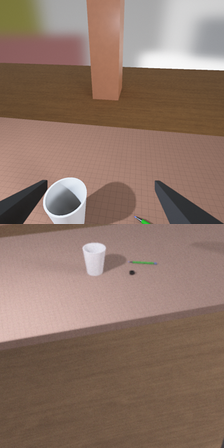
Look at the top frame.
Prompt: How far sideways must you move the gripper to be aligned with the cup?
Response: Looks like 8.1 cm left.

Prompt: Looking at the wrist feed, should the fingers be moved up or down to point at the cup?
Response: Shift down.

Prompt: Tell me the along-axis distance from the gripper's tips to the cup.
Response: 17.4 cm from the fingertips.

